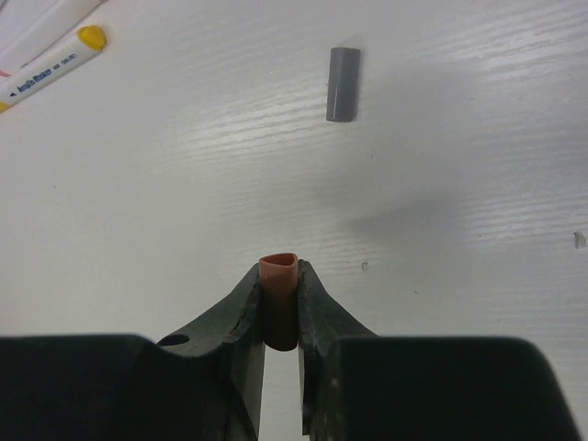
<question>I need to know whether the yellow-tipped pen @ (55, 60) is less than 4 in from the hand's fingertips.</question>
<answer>No.</answer>
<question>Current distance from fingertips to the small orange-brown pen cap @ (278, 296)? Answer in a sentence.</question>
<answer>The small orange-brown pen cap @ (278, 296) lies roughly 1.3 in from the fingertips.</answer>
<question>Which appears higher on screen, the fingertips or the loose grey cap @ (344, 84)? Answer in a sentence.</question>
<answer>In the shot, the loose grey cap @ (344, 84) appears higher than the fingertips.</answer>
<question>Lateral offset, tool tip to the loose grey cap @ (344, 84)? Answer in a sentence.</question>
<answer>The lateral move that lines the hand up with the loose grey cap @ (344, 84) is 1.0 in to the right.</answer>
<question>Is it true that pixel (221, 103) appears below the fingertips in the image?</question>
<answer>No.</answer>
